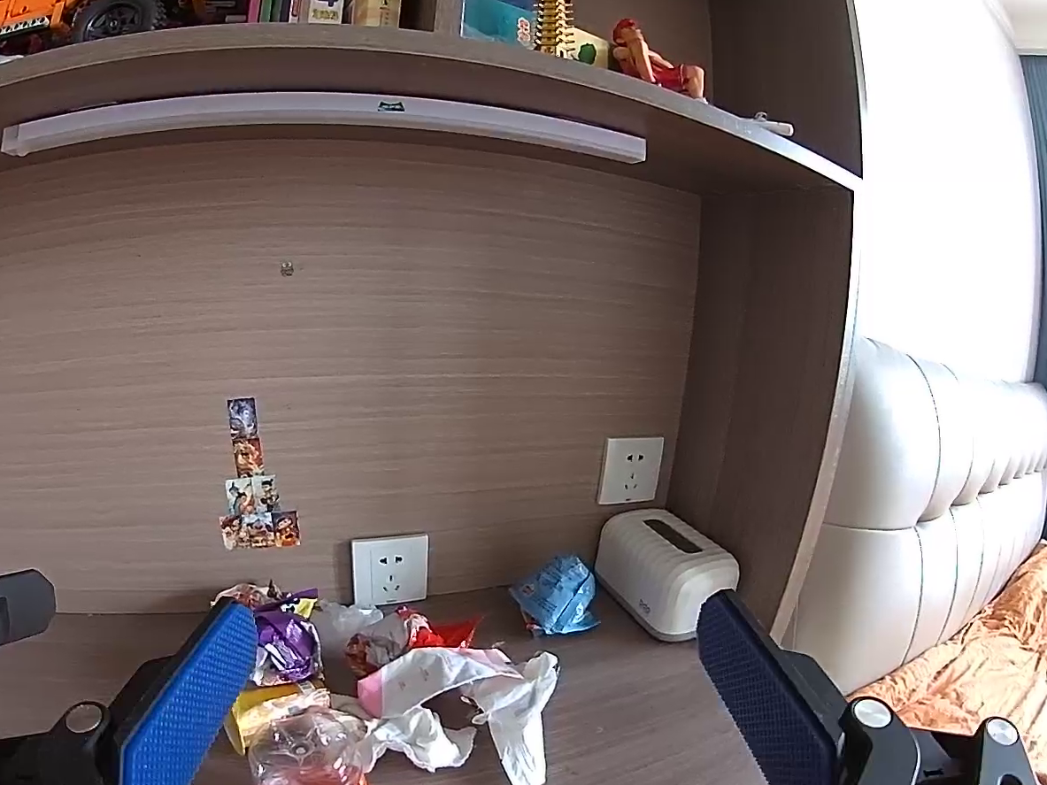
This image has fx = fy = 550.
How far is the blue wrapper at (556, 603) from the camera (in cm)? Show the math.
Real size ≈ 8.3 cm
Edges: (530, 622), (594, 578)
Size in pixels = √((594 - 530)² + (622 - 578)²) = 78 px
Distance = focal length × real size / size in pixels = 550 × 8.3 / 78 = 58.5 cm
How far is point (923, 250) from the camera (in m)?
0.770
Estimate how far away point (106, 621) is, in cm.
50.2
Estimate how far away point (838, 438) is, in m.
0.458
